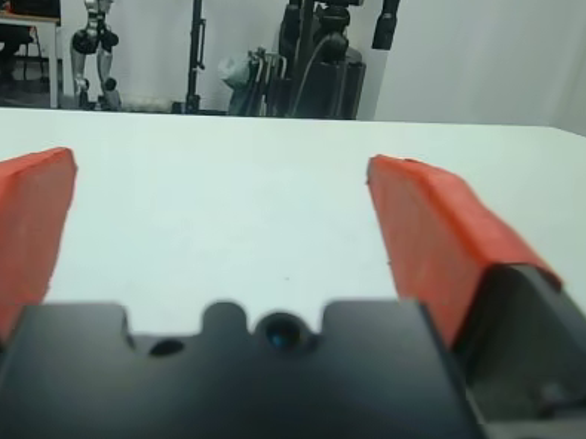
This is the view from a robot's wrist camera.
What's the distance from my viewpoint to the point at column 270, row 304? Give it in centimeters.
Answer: That's 25.2 cm.
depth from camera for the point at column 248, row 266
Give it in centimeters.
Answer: It's roughly 28.8 cm from the lens.
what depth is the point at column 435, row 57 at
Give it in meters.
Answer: About 3.604 m.
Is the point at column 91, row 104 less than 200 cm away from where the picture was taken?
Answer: no
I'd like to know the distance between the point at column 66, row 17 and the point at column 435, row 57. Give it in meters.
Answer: About 2.955 m apart.
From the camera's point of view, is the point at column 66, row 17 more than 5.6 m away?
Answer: no
